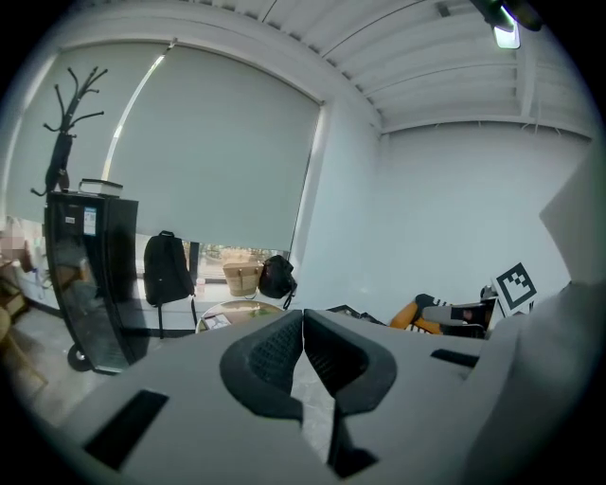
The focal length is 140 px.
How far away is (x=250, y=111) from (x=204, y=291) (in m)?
1.721

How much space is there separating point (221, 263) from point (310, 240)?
94.6cm

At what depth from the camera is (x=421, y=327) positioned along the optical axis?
1.064 meters

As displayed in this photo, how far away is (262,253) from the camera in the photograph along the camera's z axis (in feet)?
5.158

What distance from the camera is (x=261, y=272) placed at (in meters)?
1.310

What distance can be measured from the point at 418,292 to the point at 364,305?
782 millimetres

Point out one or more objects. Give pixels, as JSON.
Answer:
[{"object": "coat rack", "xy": [65, 133]}]

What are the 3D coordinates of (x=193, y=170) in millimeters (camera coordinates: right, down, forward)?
(-904, -553, 956)

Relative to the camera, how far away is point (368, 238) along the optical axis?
1988 millimetres

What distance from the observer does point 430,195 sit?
138.2cm

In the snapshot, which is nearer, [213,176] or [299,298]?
[213,176]

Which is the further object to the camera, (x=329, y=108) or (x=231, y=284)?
(x=329, y=108)

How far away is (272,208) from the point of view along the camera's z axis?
141.6 centimetres

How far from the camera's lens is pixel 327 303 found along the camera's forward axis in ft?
5.835

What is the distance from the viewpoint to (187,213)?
99.2 centimetres

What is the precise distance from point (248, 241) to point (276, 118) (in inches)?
51.12

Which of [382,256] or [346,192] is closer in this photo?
[346,192]

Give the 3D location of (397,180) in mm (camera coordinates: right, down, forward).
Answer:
(1304, -788, 1726)
